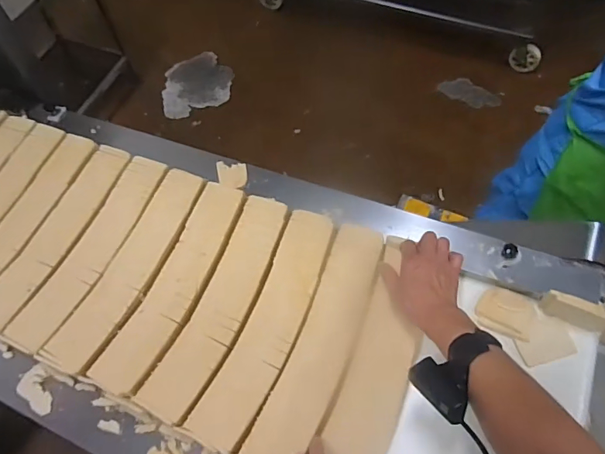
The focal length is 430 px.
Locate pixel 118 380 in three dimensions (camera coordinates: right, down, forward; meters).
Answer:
(-0.265, 0.222, 0.642)

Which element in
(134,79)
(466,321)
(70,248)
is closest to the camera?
(466,321)

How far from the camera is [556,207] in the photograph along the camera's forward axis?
2.719ft

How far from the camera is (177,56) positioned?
8.256 feet

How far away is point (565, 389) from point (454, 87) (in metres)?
2.05

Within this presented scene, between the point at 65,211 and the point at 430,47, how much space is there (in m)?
2.37

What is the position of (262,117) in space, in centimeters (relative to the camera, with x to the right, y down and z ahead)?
(-20.0, -56.2, 223.7)

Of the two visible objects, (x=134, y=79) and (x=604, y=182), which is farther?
(x=134, y=79)

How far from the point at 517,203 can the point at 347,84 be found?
190.8cm

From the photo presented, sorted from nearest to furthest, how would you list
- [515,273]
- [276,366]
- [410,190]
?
[276,366] → [515,273] → [410,190]

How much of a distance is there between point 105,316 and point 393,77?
2350 millimetres

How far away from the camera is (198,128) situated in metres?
2.18

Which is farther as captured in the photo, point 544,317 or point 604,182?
point 604,182

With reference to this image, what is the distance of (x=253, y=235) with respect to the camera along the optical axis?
716mm

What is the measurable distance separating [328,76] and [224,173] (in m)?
1.97

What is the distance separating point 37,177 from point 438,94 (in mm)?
2109

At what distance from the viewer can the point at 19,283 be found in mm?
754

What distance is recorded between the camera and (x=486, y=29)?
7.967ft

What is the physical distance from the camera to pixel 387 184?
6.862ft

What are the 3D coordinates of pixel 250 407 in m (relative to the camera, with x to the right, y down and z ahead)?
(-0.070, 0.245, 0.593)

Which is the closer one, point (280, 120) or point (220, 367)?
point (220, 367)

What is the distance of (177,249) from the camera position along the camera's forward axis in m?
0.73

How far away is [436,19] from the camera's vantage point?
2500 mm
